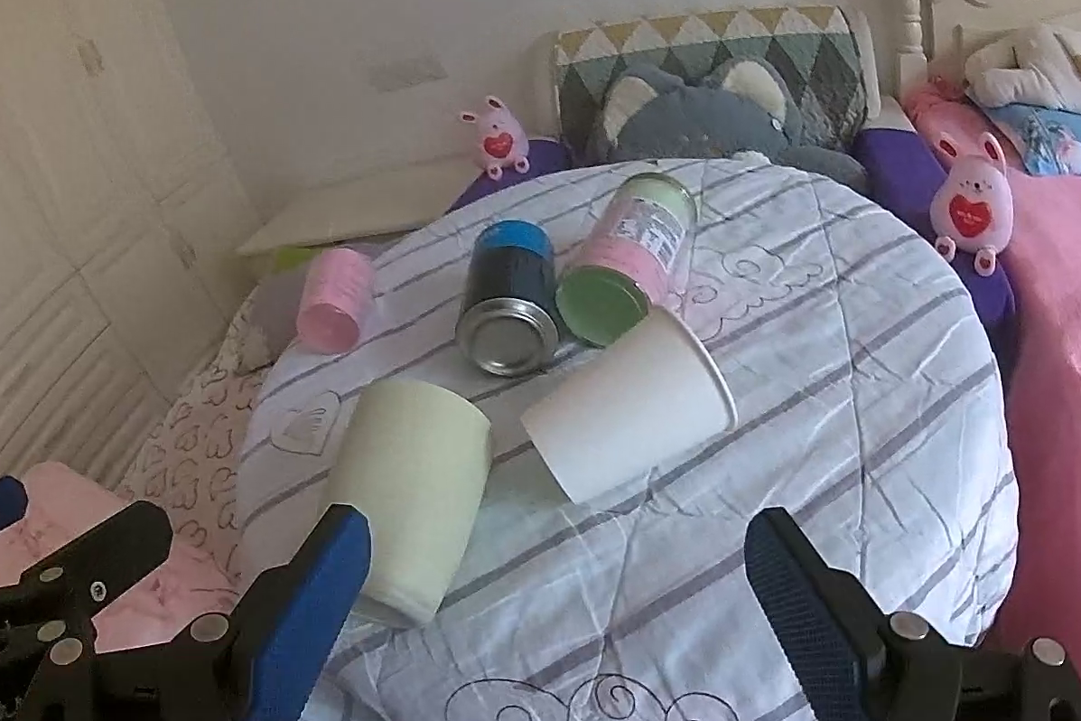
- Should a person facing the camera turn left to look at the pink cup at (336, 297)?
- No
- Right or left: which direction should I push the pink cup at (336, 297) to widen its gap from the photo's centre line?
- Left
